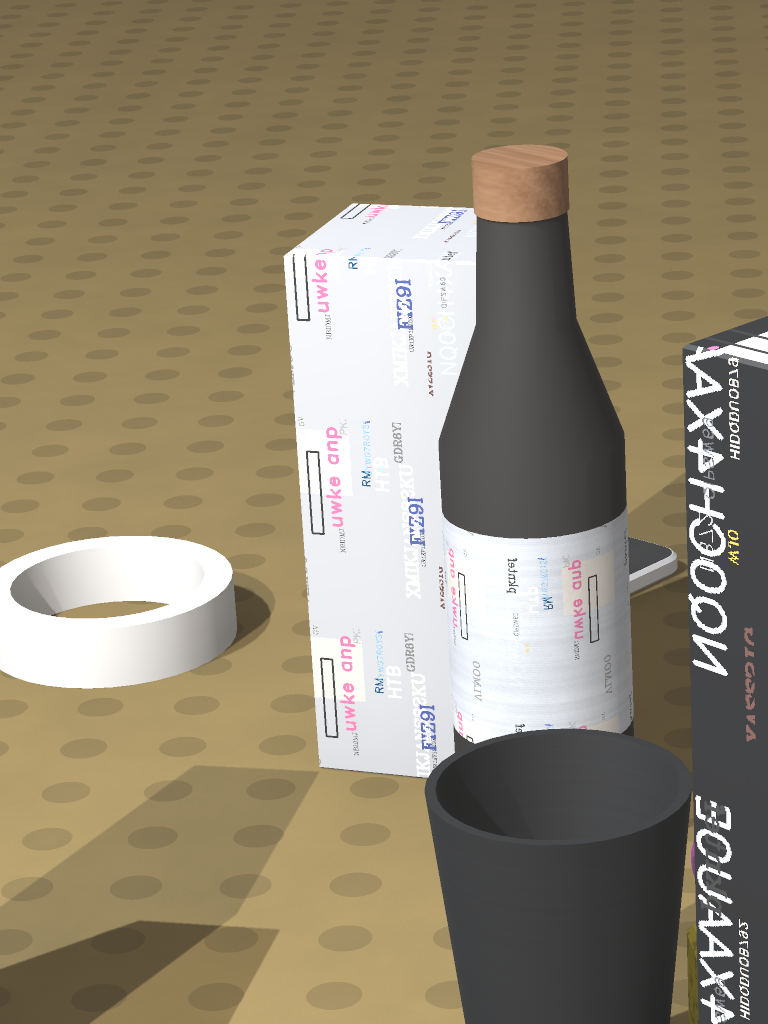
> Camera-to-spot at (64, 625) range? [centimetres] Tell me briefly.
Roughly 117.6 cm.
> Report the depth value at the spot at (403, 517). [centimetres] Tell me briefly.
Looks like 105.5 cm.
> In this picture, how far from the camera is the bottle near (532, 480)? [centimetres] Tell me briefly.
I'd estimate 97.5 cm.
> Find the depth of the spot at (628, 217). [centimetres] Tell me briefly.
Roughly 176.3 cm from the viewpoint.
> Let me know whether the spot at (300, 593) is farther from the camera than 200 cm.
Nope.
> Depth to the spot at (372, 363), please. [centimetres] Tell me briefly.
It's about 103.8 cm away.
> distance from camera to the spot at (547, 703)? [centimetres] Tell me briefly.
I'd say 100.1 cm.
